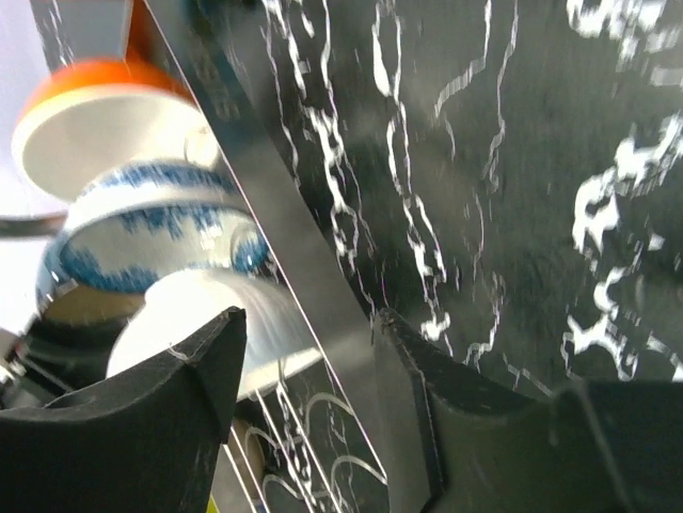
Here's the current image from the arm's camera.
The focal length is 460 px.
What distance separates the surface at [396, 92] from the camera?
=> From where the picture was taken, the surface at [396, 92] is about 23.4 cm away.
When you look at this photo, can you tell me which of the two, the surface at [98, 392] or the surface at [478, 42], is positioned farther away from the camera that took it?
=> Of the surface at [98, 392] and the surface at [478, 42], the more remote from the camera is the surface at [478, 42].
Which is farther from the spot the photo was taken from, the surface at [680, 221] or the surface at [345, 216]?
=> From the camera's viewpoint, the farther of the surface at [680, 221] and the surface at [345, 216] is the surface at [345, 216].
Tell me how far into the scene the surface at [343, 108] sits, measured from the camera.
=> The range from the camera to the surface at [343, 108] is 26.6 cm.
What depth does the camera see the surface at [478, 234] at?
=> From the viewpoint of this photo, the surface at [478, 234] is 21.9 cm away.
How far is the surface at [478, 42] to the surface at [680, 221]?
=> In the real scene, the surface at [478, 42] and the surface at [680, 221] are separated by 10.4 cm, point to point.
